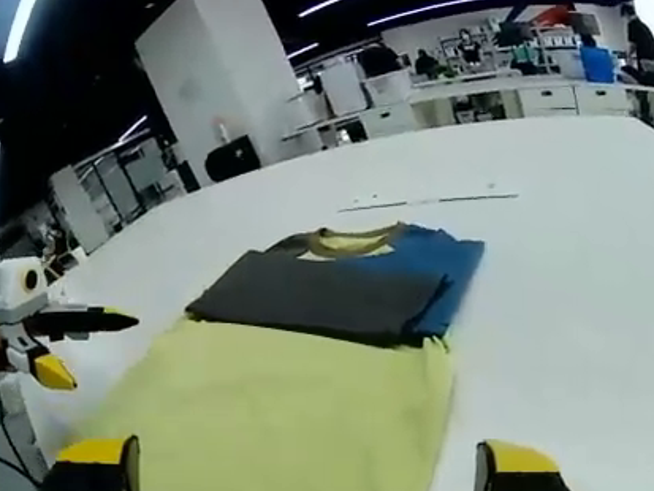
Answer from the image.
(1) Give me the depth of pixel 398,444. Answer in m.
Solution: 0.171 m
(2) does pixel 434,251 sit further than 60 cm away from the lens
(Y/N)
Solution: N
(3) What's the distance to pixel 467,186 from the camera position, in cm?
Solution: 49.5 cm
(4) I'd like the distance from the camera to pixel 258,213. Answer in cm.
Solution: 75.1 cm
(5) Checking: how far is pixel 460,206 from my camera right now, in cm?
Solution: 44.0 cm
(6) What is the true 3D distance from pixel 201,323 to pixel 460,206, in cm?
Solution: 37.6 cm
